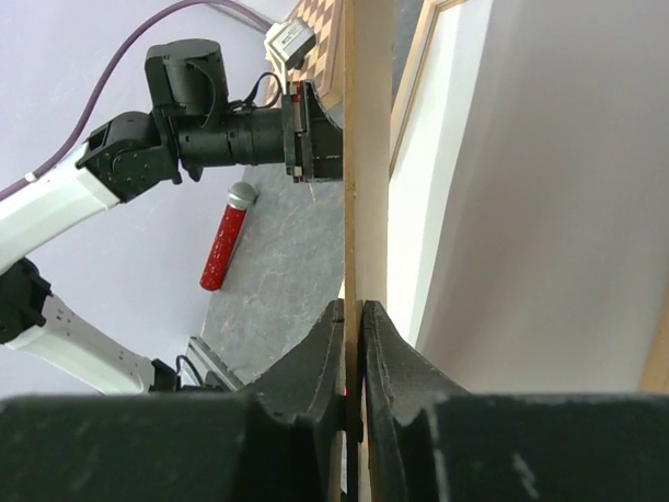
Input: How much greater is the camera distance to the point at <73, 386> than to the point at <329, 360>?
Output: About 87.4 centimetres.
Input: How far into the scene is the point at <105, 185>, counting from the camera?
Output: About 47.1 centimetres.
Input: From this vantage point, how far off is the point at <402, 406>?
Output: About 6.9 centimetres.
